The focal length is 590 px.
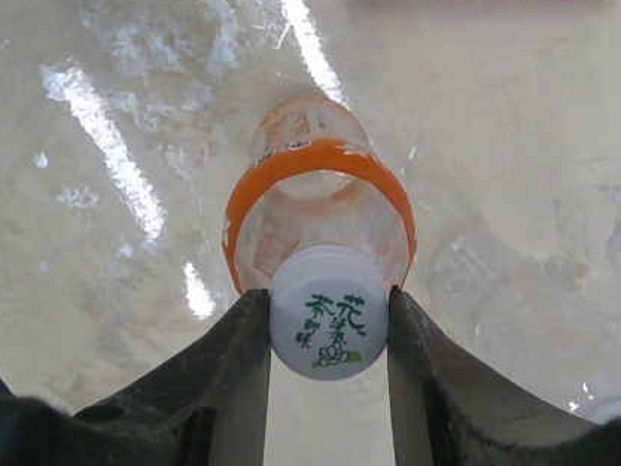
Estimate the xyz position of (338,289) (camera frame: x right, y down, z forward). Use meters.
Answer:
(0.007, 0.013, 0.134)

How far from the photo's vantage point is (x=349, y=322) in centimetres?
13.8

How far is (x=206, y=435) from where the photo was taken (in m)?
0.073

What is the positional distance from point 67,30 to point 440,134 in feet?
0.785

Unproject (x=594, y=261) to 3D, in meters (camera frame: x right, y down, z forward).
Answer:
(0.217, 0.022, 0.437)

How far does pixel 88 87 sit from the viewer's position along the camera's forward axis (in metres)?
0.356

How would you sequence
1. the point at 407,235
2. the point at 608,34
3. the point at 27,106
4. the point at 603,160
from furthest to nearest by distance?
the point at 603,160
the point at 608,34
the point at 27,106
the point at 407,235

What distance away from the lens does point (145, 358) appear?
420 mm

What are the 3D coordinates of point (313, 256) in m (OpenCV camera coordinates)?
(0.001, 0.006, 0.139)

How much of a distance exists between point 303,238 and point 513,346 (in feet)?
1.150

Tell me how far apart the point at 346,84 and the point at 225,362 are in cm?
30.4

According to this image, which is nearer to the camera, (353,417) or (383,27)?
(383,27)

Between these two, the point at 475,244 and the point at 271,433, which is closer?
the point at 475,244

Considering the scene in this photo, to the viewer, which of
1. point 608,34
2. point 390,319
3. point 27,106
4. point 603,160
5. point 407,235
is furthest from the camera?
point 603,160

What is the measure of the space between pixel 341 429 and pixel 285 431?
4.4 cm

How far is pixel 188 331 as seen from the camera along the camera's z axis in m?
0.417

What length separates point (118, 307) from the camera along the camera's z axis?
40.5 cm

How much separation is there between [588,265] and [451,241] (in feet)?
0.375

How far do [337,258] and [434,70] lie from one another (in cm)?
27.3

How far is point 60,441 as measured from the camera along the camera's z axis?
0.140 ft

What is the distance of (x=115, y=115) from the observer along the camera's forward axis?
36.4 cm

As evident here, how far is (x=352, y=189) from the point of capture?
0.168 metres
